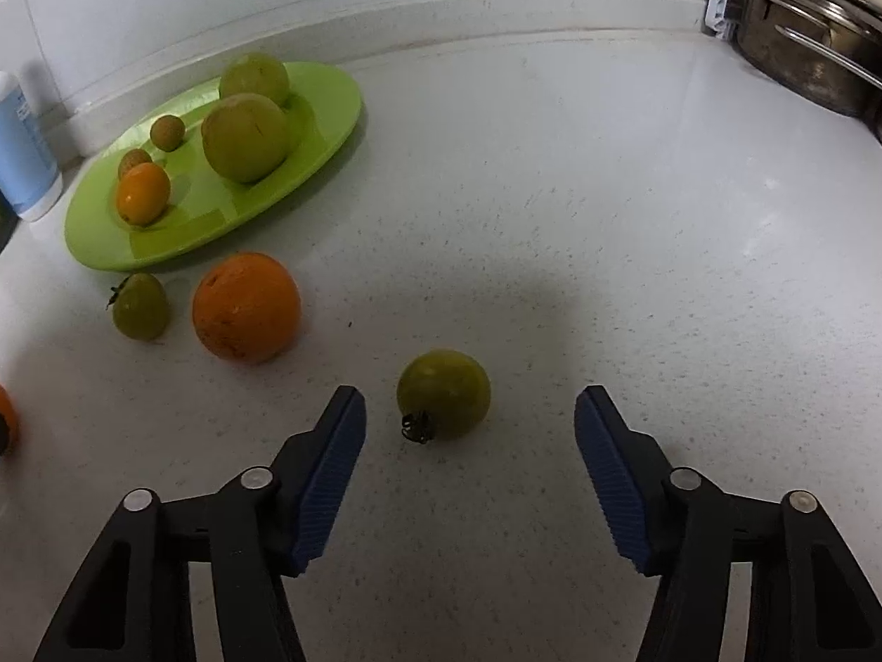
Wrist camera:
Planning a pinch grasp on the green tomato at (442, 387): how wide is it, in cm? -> 2.8 centimetres
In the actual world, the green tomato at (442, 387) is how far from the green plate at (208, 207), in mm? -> 178 millimetres
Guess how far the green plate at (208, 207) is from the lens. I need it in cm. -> 20.8 centimetres
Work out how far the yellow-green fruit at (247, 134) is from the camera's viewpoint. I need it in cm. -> 18.8 centimetres
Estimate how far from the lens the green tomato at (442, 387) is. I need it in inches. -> 4.8 inches
